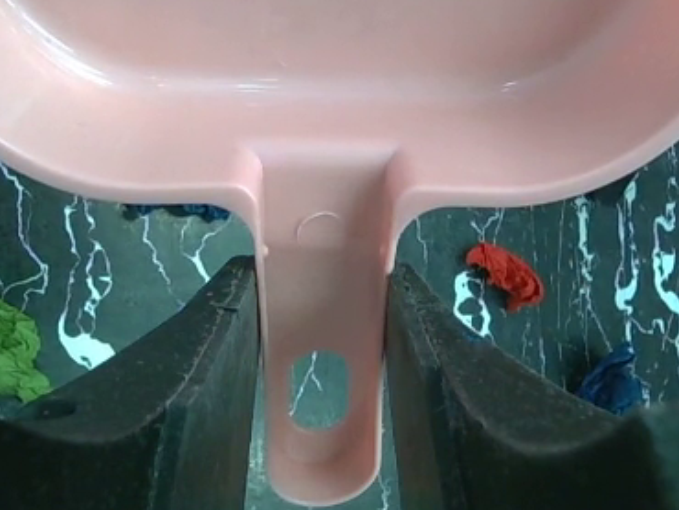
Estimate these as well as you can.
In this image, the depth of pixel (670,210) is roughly 516 mm.
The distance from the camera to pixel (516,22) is 129 mm.
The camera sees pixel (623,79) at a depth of 129 mm.
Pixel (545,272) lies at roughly 462 mm from the camera.
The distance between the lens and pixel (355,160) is 128 mm.
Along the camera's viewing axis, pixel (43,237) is 332 mm out.
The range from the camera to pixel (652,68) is 125 mm.
